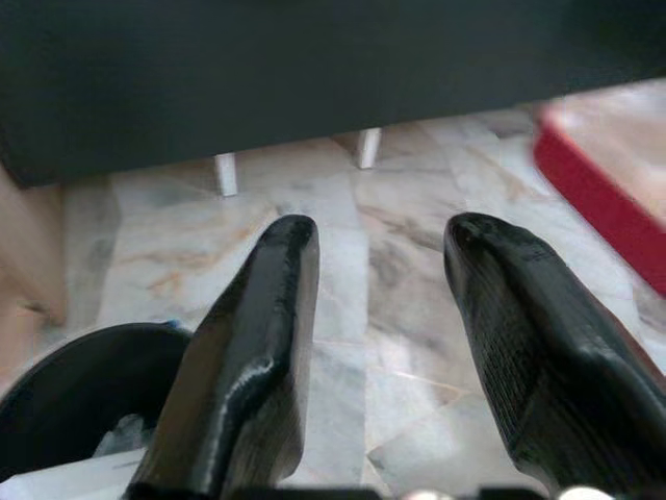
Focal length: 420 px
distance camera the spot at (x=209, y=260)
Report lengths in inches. The distance between the lens and the spot at (x=209, y=260) is 36.4 in.
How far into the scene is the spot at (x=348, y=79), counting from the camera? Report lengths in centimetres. The spot at (x=348, y=79) sits 81.2 cm from the camera.
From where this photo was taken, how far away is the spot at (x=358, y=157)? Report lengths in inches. In camera coordinates, the spot at (x=358, y=157) has a depth of 44.8 in.
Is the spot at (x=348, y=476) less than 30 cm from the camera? Nope
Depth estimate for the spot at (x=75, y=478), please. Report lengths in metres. The camera sees the spot at (x=75, y=478) at a depth of 0.483 m.
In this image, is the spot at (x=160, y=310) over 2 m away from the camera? Nope
